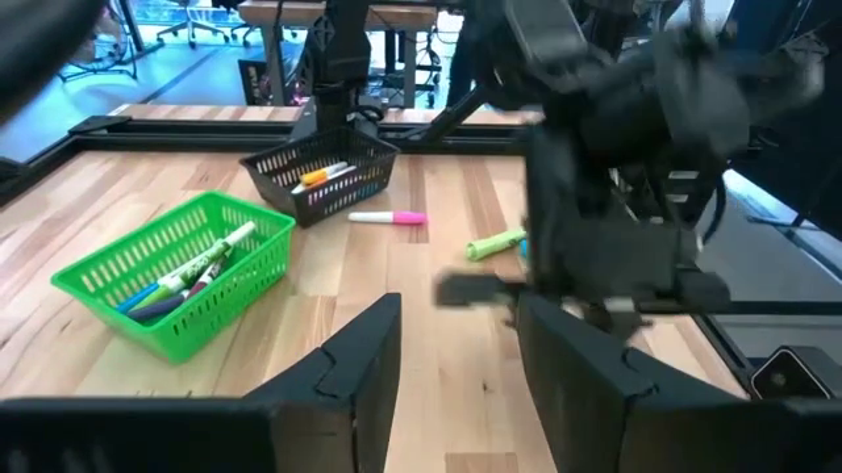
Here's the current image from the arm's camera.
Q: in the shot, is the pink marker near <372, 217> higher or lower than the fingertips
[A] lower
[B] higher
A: B
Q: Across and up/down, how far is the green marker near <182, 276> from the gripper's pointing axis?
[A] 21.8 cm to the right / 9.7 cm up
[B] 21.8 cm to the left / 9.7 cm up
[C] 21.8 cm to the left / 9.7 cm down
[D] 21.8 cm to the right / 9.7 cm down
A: C
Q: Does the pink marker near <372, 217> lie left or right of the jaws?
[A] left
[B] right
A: A
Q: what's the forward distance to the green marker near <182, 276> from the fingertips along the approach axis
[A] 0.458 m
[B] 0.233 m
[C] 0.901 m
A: B
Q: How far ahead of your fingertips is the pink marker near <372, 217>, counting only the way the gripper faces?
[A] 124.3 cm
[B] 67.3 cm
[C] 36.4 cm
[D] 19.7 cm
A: C
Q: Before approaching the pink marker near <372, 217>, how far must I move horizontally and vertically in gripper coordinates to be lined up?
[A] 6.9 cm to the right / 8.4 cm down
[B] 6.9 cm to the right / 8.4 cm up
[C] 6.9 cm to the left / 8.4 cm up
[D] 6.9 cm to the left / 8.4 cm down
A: D
